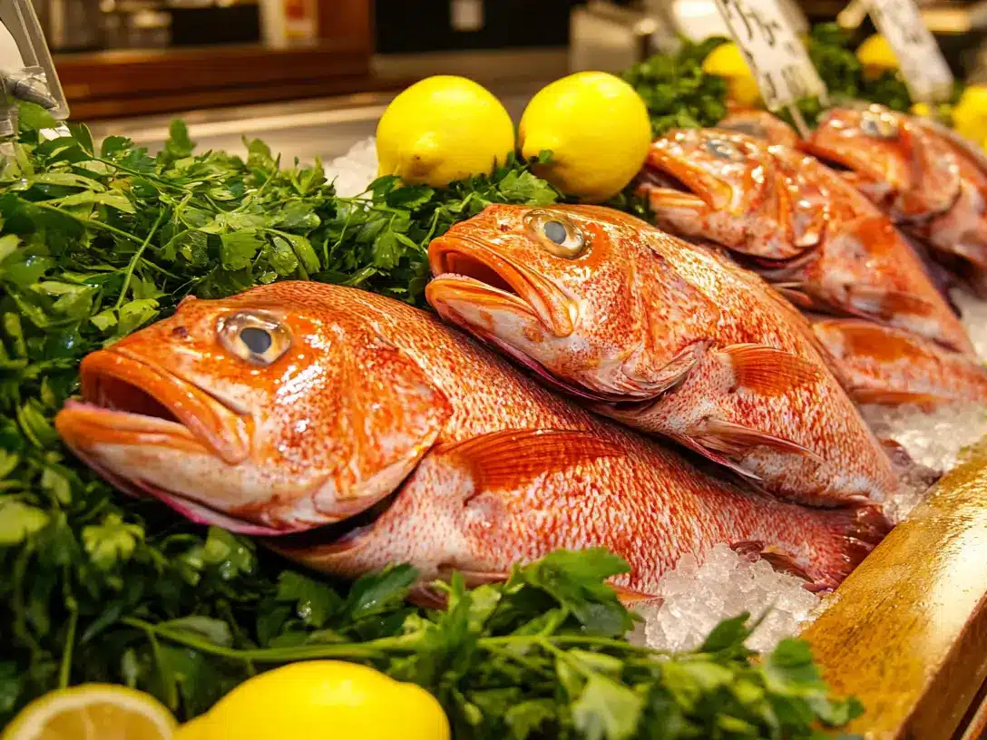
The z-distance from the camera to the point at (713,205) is 94.4 centimeters.
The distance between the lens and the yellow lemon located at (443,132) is 87.4 centimeters.
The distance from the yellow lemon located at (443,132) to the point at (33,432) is 28.6 centimeters.
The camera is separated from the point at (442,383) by 73.5 centimeters.
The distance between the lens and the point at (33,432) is 66.9 centimeters.
